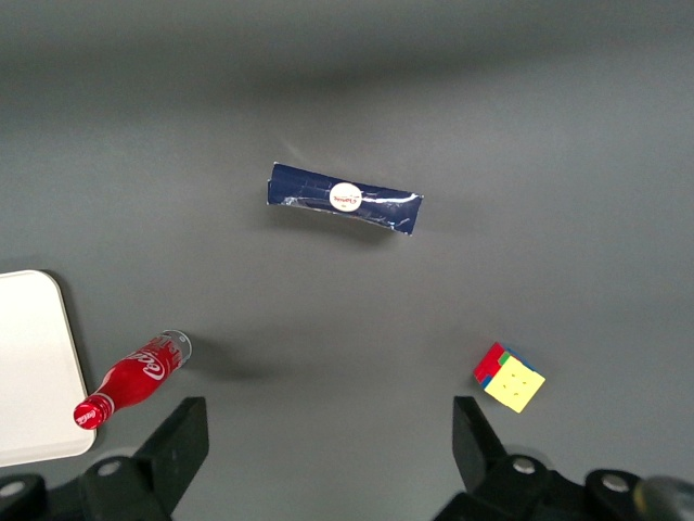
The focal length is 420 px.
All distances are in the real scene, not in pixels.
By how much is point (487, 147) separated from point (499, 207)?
3.16 inches

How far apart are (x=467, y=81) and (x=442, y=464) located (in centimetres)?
52.6

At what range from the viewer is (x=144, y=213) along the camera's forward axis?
54.8cm

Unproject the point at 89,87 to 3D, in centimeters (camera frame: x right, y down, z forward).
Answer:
(-33.4, -22.1, 52.5)

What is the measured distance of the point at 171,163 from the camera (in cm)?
53.9

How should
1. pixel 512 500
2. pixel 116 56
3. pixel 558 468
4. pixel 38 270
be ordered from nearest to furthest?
pixel 512 500 < pixel 116 56 < pixel 38 270 < pixel 558 468

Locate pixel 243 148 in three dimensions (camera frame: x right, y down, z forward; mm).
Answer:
(-140, -145, 537)

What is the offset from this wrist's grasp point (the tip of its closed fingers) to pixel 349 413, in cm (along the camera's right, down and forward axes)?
(0.6, 16.1, 43.3)

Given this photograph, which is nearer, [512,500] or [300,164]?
[512,500]

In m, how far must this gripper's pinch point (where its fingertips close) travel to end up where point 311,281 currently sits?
0.41

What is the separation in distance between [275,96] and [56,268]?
0.37m

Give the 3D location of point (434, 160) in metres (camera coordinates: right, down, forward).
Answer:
(0.106, -0.131, 0.540)

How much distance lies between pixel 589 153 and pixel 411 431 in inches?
17.59

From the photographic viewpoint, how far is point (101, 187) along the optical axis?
54.3 centimetres

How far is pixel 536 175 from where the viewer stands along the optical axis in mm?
544

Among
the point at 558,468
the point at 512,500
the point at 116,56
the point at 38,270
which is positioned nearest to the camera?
the point at 512,500

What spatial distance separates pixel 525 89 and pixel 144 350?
1.886 ft

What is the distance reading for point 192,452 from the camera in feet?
0.43

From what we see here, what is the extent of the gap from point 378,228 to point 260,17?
0.989ft

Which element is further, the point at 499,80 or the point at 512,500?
the point at 499,80

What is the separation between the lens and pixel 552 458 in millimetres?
599

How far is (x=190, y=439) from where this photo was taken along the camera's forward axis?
5.08 inches

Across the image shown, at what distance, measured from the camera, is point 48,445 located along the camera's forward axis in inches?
23.21

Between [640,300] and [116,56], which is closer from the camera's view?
[116,56]

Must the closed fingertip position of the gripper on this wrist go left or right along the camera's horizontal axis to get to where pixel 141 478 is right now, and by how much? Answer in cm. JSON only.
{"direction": "left", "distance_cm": 4.3}

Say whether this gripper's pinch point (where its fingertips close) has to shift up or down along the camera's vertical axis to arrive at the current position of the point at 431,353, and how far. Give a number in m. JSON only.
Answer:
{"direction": "down", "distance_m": 0.074}

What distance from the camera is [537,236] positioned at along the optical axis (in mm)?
555
